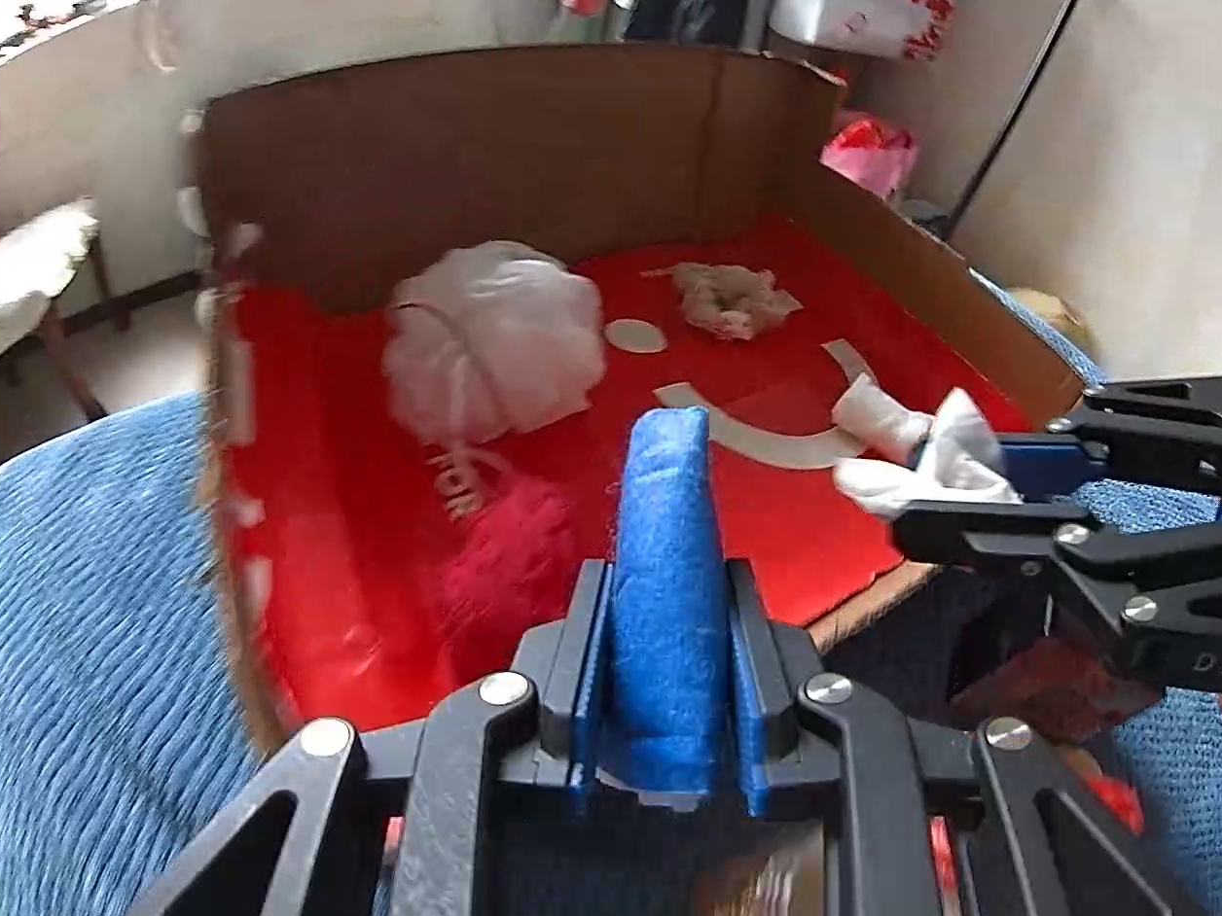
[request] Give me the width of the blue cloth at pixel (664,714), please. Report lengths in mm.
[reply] Approx. 20 millimeters.
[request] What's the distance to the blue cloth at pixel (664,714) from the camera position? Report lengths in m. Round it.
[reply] Approx. 0.09 meters.
